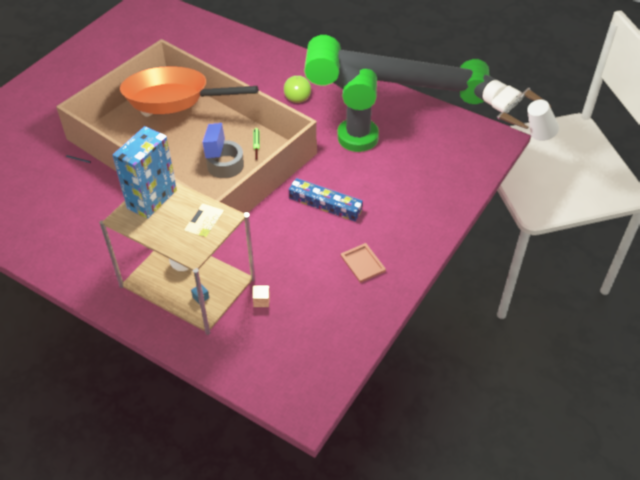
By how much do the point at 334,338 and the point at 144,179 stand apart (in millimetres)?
560

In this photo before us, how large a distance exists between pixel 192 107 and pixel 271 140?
0.925ft

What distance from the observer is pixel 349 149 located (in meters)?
2.25

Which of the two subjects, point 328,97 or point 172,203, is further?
point 328,97

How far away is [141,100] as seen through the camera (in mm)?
2260

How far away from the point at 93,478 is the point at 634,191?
180.4 cm

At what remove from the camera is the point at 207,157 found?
7.003ft

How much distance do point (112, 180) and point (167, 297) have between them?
0.45m

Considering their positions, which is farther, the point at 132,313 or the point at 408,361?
the point at 408,361

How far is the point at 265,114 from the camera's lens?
228.3 cm

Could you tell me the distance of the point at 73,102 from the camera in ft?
7.34

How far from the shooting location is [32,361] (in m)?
2.56

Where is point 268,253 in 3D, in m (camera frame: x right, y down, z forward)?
(-0.130, 0.034, 2.017)

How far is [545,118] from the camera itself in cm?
213.8

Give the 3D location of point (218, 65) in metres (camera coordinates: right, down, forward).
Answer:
(-0.320, -0.549, 2.520)

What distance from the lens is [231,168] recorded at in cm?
216.5

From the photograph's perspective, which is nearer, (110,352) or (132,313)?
(132,313)

